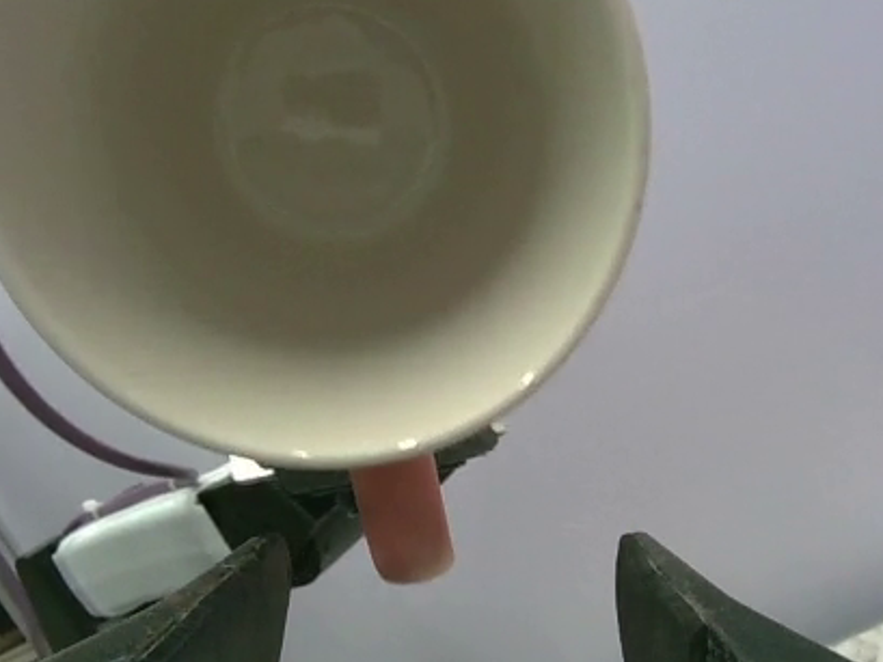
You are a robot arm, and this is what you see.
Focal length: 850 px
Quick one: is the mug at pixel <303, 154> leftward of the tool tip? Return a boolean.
True
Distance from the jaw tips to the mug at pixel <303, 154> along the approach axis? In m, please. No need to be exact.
0.05 metres
